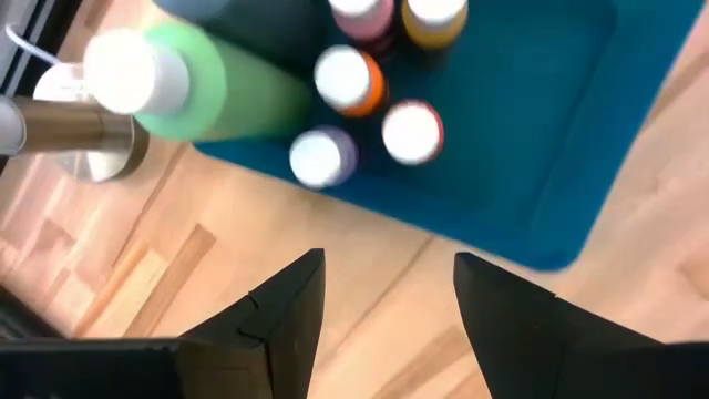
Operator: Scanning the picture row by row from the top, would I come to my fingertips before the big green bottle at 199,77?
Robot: No.
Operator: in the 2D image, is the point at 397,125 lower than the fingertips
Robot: No.
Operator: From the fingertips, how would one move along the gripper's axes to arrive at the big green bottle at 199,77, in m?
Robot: Left by 0.074 meters; up by 0.054 meters; forward by 0.057 meters.
